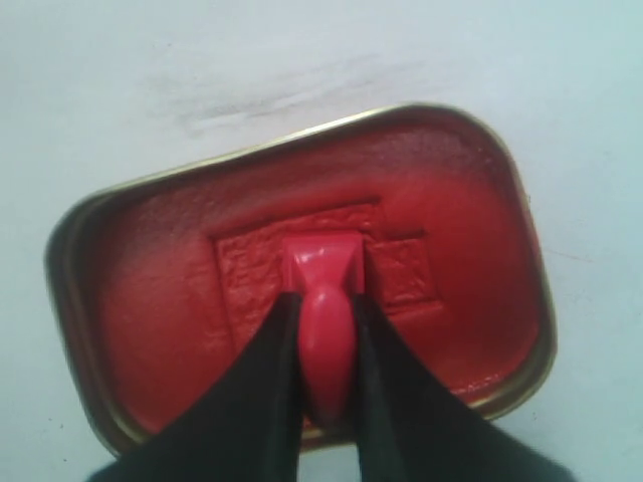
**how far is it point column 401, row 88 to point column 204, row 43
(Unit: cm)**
7.4 cm

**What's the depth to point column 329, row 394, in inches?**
3.8 in

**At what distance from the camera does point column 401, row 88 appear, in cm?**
18.7 cm

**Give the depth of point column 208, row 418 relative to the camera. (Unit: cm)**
7.2 cm

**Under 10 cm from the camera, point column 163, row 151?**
no

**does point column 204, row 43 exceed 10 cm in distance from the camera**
yes

